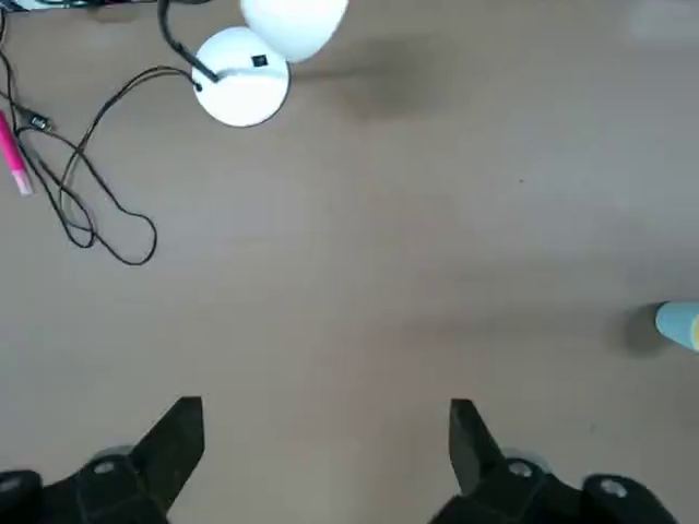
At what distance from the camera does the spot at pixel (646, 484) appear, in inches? 25.9 in or so.
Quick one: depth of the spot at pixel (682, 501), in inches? About 25.9 in from the camera.
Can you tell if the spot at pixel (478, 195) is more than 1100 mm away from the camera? no
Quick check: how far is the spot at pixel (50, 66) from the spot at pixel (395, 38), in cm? approx 50.8 cm
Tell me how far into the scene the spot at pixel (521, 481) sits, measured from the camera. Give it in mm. 92 mm from the camera.
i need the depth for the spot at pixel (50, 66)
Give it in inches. That's 24.3 in.
